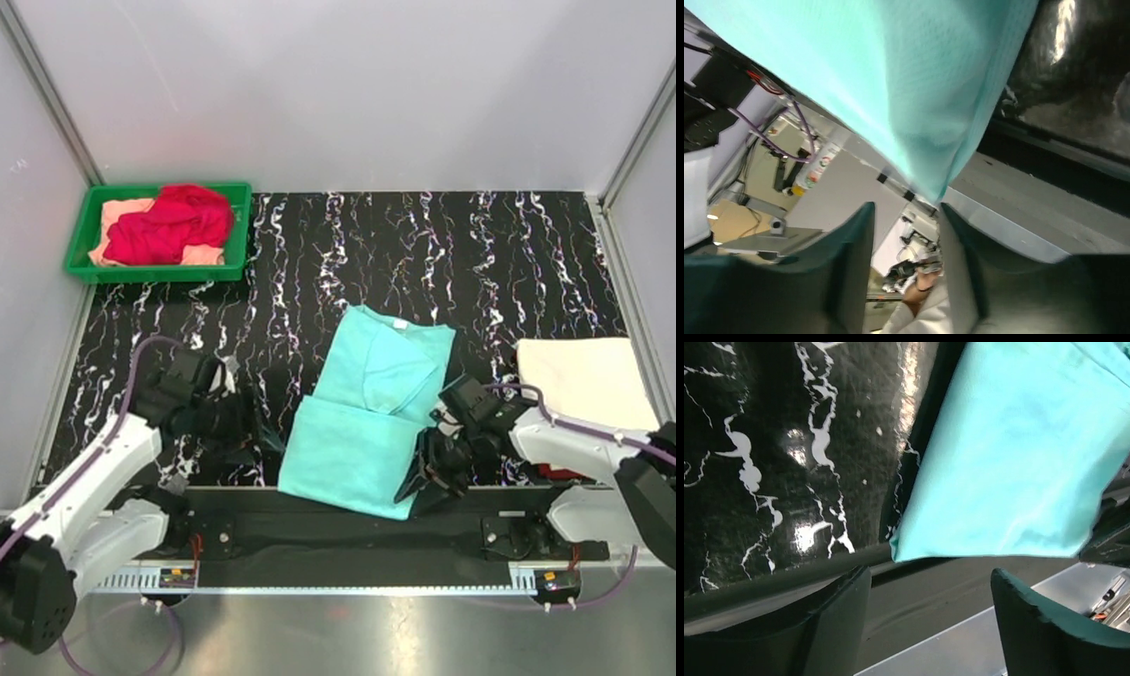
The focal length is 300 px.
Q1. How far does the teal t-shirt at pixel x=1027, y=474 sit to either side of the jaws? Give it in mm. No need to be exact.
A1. right: 74 millimeters

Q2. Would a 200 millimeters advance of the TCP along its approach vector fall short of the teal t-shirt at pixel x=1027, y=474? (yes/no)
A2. no

